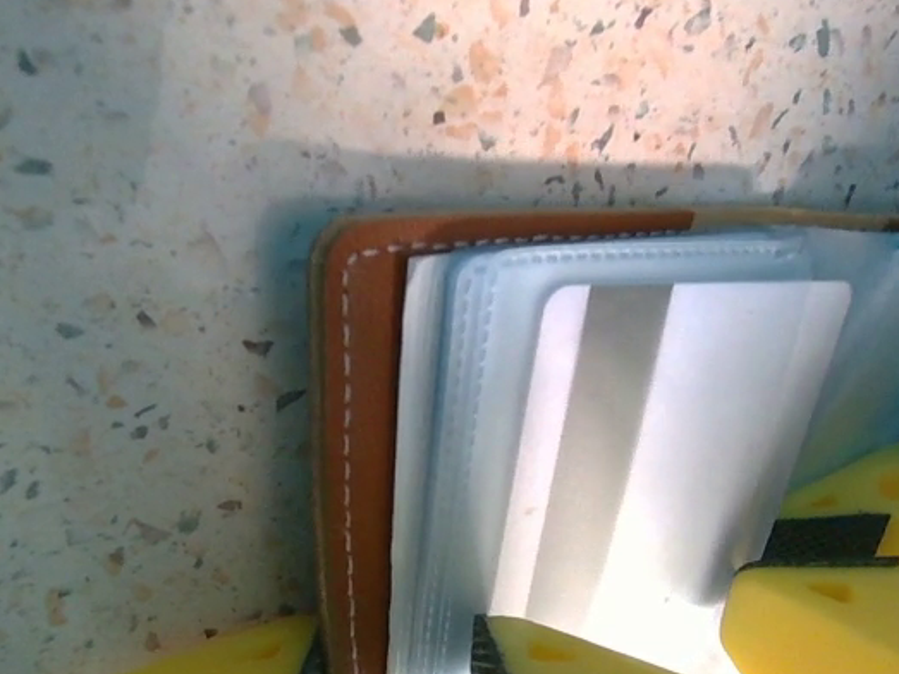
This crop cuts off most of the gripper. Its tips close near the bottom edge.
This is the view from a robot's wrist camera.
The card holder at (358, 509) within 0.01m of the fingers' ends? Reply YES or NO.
NO
